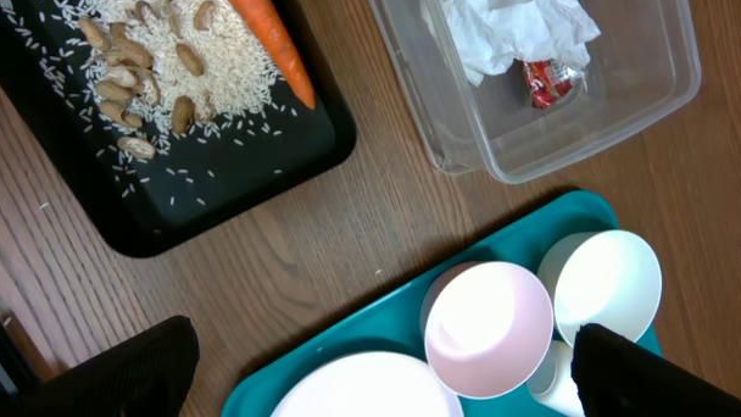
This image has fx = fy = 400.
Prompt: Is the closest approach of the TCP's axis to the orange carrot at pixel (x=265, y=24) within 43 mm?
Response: no

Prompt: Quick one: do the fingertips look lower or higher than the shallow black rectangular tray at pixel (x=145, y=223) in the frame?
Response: lower

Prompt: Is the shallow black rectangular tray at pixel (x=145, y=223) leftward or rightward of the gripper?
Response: left

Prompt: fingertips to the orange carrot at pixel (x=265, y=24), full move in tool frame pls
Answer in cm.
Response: 8.7 left; 6.0 up; 23.7 forward

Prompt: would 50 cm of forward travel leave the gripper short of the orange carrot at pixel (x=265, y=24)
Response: no

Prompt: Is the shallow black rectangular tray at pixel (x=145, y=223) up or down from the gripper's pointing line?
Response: down

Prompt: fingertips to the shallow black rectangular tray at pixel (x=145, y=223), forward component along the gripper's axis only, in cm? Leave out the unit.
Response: 18.8

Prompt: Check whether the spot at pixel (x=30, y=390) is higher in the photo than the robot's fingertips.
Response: no

